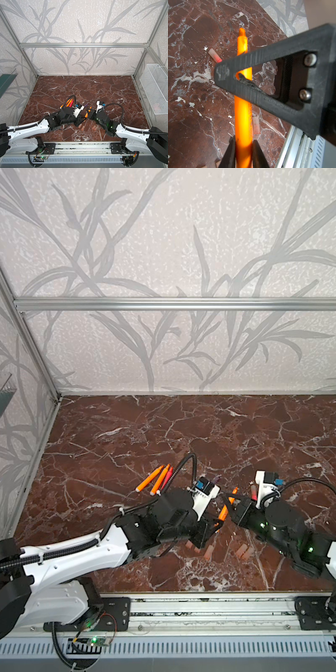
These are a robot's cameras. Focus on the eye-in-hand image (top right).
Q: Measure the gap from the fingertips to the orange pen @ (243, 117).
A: Looks like 3.1 centimeters.
